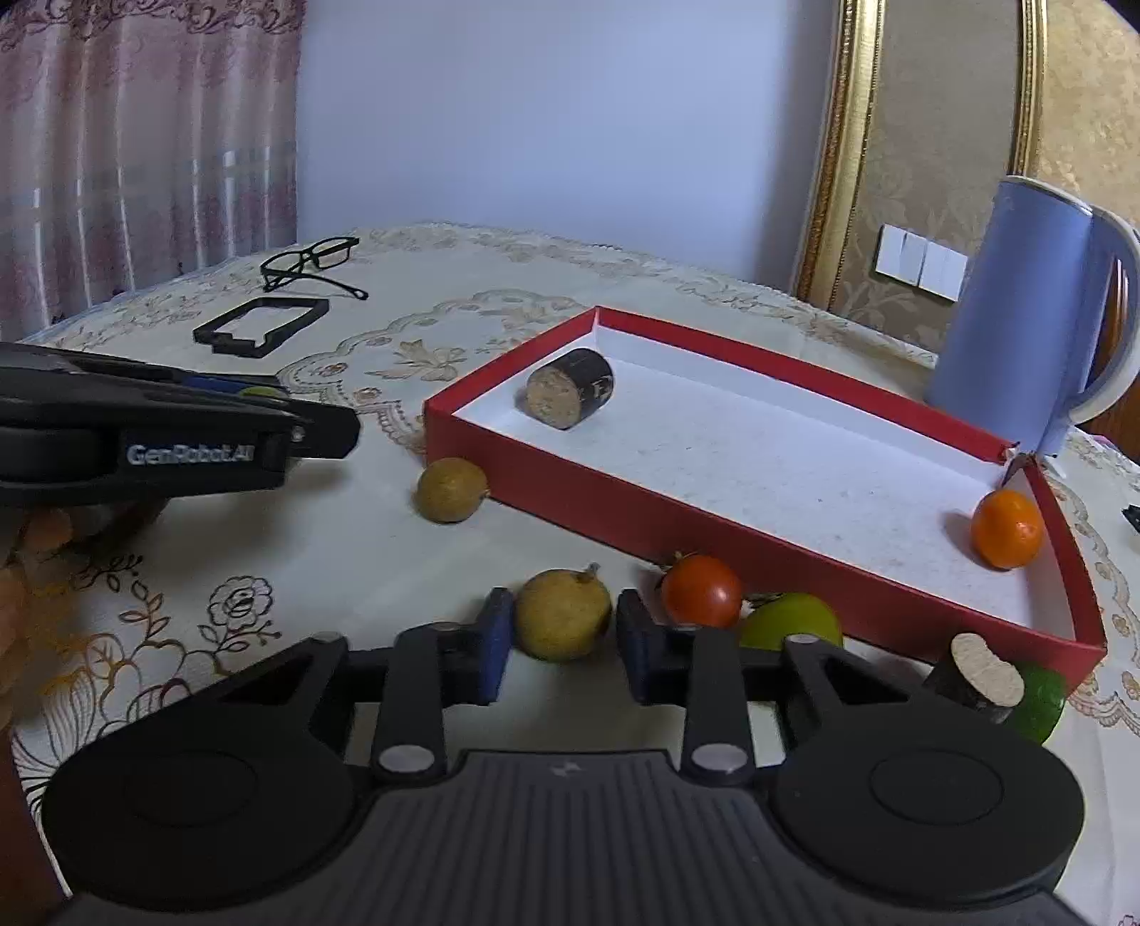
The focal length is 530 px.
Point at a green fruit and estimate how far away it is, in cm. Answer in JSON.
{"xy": [797, 612], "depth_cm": 14.5}
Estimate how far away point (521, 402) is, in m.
0.295
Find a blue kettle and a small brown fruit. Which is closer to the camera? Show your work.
Blue kettle: pixel (1015, 361), depth ≈ 29.7 cm
Small brown fruit: pixel (453, 486), depth ≈ 20.3 cm
Depths: 20.3 < 29.7
Closer: small brown fruit
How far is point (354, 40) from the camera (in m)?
0.884
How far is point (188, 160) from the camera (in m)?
0.833
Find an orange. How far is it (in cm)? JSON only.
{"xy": [1007, 528], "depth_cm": 19.9}
